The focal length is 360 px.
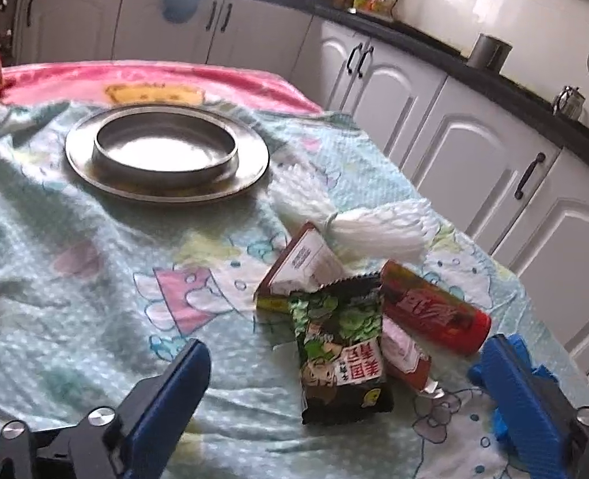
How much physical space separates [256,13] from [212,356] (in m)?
1.50

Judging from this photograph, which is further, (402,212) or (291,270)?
(402,212)

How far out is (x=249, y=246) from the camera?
0.26 metres

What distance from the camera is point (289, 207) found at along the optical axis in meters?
0.28

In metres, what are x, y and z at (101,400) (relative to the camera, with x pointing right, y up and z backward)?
(-0.095, -0.074, -0.138)

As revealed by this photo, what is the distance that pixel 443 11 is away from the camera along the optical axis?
54.68 inches

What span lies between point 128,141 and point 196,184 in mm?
109

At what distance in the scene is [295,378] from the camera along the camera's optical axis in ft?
0.61

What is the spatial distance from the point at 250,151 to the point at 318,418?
259mm

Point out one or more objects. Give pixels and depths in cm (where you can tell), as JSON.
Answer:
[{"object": "round metal plate", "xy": [167, 152], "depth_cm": 31.7}, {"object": "red tube wrapper", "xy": [434, 310], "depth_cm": 22.8}, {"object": "pink-white wrapper", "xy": [403, 351], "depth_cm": 19.0}, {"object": "brown packet", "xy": [302, 264], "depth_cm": 20.5}, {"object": "green snack packet", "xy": [336, 322], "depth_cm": 18.2}, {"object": "cartoon-print blanket", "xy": [25, 241]}]

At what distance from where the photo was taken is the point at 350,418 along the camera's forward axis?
6.57 inches

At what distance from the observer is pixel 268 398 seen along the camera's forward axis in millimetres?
171

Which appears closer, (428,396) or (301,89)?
(428,396)

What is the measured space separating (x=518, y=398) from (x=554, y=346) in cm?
27.4

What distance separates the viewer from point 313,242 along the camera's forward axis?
0.22m

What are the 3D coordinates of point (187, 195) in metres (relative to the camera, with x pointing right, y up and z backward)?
(-0.083, 0.033, -0.262)

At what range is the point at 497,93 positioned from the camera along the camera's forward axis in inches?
27.98

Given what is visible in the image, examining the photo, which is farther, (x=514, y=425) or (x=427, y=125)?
(x=427, y=125)
